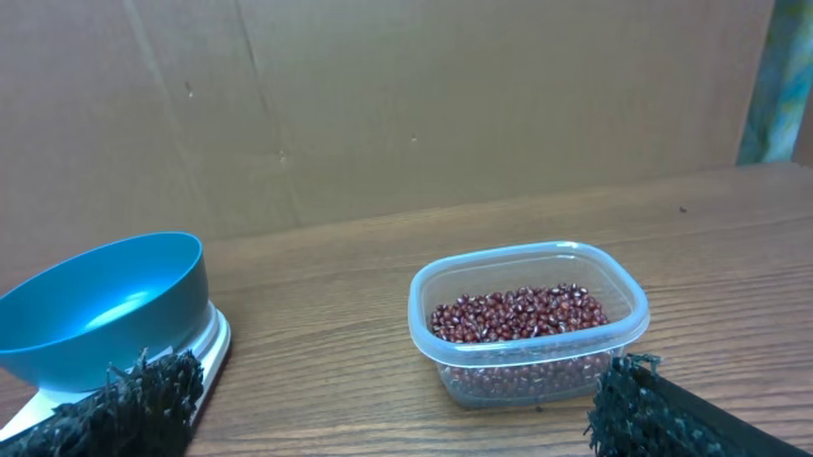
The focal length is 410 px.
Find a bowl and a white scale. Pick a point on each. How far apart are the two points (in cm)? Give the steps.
Bowl: at (543, 368), depth ≈ 26.3 cm
White scale: at (210, 343), depth ≈ 37.0 cm
Offset across the image ≈ 26.4 cm
Depth offset = 37.0 − 26.3 = 10.7 cm
Straight-line distance = √(offset across the image² + depth offset²) = √(26.4² + 10.7²) = 28.5 cm
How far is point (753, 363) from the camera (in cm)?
29.7
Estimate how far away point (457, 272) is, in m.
0.348
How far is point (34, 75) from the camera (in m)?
0.552
